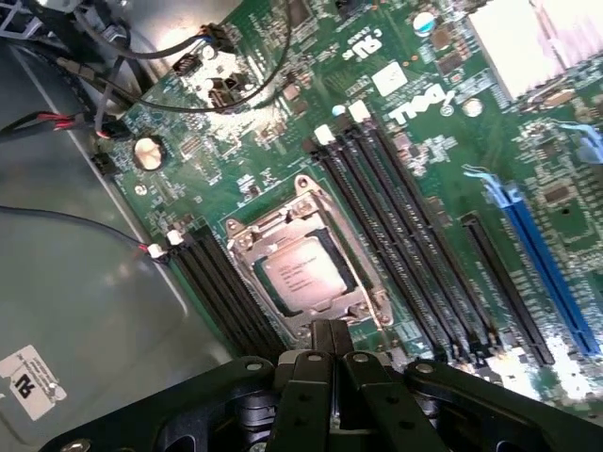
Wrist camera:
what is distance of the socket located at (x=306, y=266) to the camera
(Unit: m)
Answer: 0.220 m, roughly.
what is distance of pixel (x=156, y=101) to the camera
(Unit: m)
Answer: 0.227 m, roughly.
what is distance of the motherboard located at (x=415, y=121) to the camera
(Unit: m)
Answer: 0.185 m, roughly.
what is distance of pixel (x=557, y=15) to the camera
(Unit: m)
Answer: 0.149 m, roughly.
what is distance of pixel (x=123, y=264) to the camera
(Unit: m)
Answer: 0.236 m, roughly.
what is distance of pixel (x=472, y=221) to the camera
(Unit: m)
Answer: 0.182 m, roughly.
